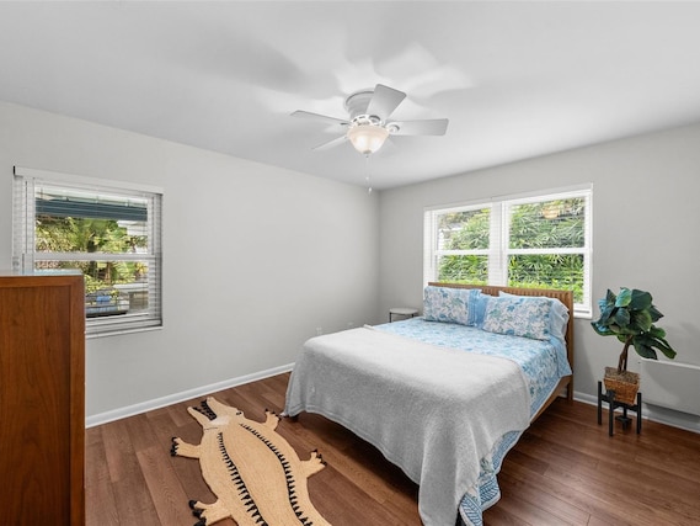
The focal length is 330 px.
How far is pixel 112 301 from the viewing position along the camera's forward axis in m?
2.92

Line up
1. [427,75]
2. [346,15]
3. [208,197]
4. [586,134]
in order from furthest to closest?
[208,197]
[586,134]
[427,75]
[346,15]

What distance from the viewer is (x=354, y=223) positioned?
4.82 m

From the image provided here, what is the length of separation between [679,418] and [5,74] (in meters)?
5.31

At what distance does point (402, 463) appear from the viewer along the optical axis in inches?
76.5

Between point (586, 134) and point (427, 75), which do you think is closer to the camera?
point (427, 75)

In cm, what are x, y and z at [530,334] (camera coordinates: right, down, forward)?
(163, 64, 298)

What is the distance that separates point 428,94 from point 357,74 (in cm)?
52

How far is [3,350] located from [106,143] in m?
2.59

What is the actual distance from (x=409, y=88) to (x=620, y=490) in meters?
2.72

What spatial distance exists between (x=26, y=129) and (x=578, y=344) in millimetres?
4939

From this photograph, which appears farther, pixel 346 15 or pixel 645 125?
pixel 645 125

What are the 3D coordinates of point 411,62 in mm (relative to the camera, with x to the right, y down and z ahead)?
(340, -1107, 1834)

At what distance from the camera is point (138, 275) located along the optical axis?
3.07m

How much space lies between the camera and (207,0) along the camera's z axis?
1.45m

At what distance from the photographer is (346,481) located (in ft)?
6.71

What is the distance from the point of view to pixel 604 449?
2357 millimetres

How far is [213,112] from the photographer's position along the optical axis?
251cm

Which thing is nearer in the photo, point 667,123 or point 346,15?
point 346,15

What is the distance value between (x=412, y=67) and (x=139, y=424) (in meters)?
3.31

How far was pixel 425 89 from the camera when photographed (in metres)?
2.11

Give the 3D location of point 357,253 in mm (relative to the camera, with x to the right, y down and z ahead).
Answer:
(111, -145, 4866)

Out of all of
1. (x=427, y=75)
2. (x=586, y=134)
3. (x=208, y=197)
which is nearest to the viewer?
(x=427, y=75)
